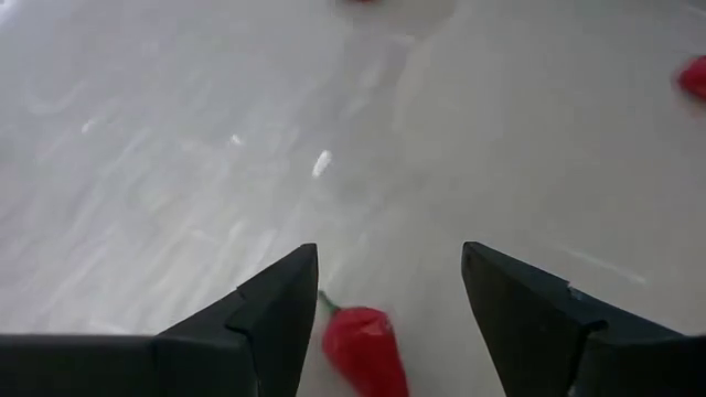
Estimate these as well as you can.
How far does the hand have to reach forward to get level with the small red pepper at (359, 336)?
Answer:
0.8 centimeters
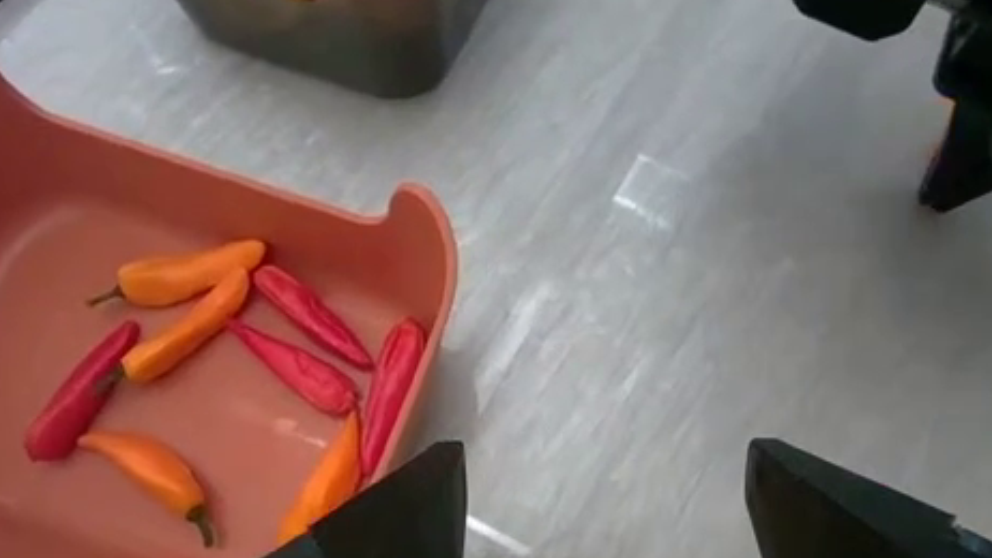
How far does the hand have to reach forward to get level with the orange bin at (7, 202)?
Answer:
16.9 centimeters
